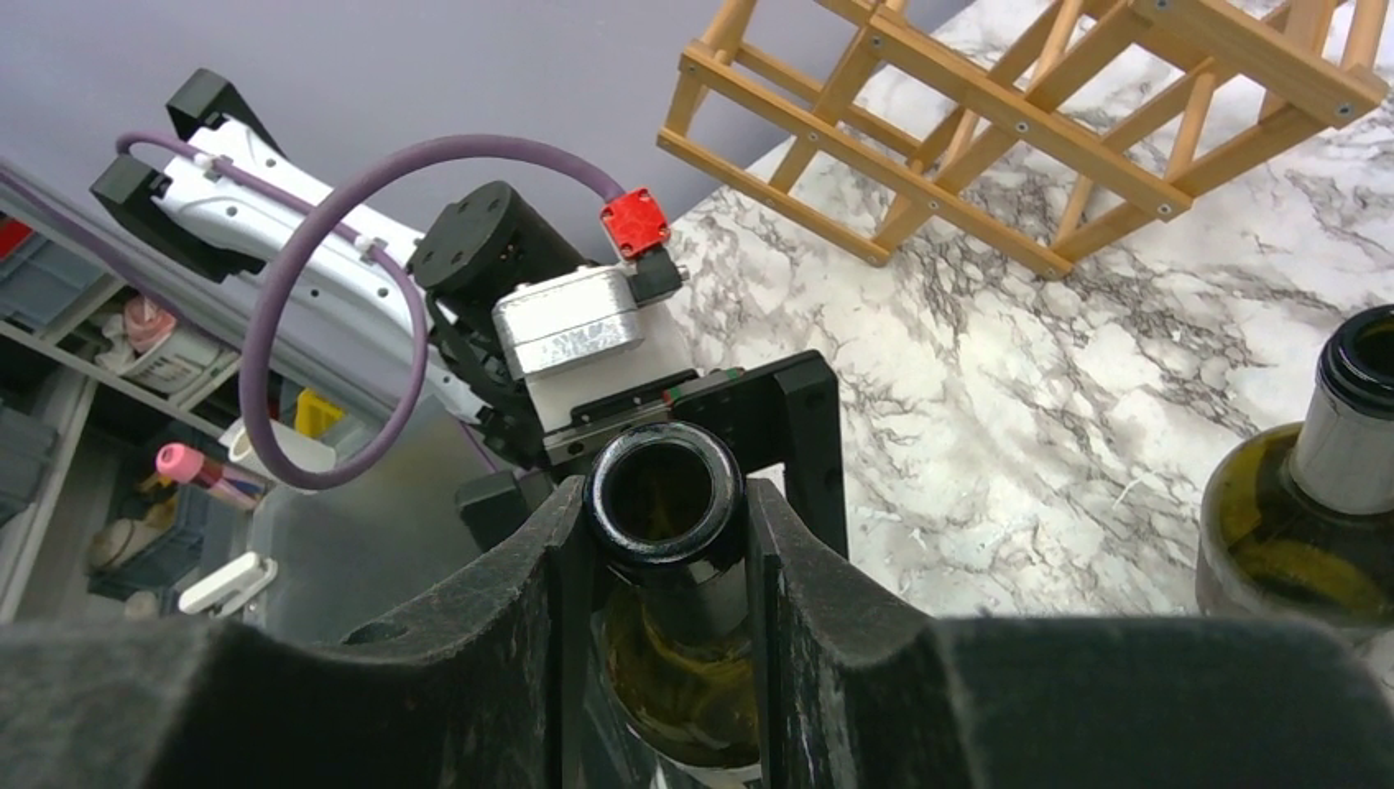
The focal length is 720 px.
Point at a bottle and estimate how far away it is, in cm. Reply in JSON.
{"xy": [1294, 558], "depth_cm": 22.9}
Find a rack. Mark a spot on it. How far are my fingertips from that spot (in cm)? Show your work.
Where the fingertips would meet: pixel (675, 489), depth ≈ 14.9 cm
Rack: pixel (1222, 45), depth ≈ 34.1 cm
Ahead = object depth - fingertip depth = 34.1 - 14.9 = 19.2 cm
Right of the fingertips ≈ 25.7 cm
Down from the fingertips ≈ -19.0 cm
Distance = sqrt(ahead^2 + right^2 + down^2) = sqrt(19.2^2 + 25.7^2 + (-19.0)^2) = 37.3 cm
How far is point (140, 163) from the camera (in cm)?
38.1
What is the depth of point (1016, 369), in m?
0.529
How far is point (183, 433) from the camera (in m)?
2.570
